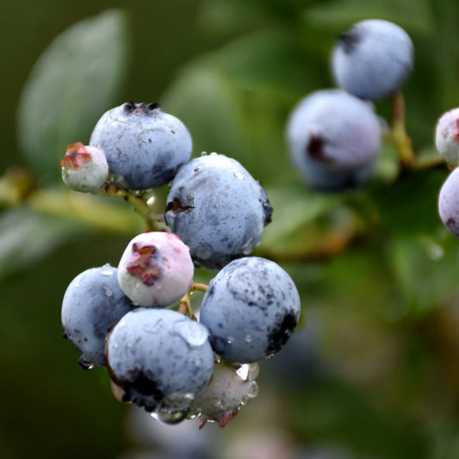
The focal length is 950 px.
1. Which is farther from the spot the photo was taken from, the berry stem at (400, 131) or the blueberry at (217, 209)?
The berry stem is farther.
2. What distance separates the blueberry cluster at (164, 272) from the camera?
Roughly 11.3 centimetres from the viewpoint.
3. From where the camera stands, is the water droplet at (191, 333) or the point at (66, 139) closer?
The water droplet at (191, 333) sits closer.
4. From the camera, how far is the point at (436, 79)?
Roughly 22.3 centimetres from the viewpoint.
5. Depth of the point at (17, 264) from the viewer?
It's about 20.3 centimetres away.
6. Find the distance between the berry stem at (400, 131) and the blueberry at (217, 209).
Roughly 5.1 centimetres.
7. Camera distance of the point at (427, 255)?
Depth: 19.3 centimetres.
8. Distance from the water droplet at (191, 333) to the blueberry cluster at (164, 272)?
They're about 0.8 centimetres apart.
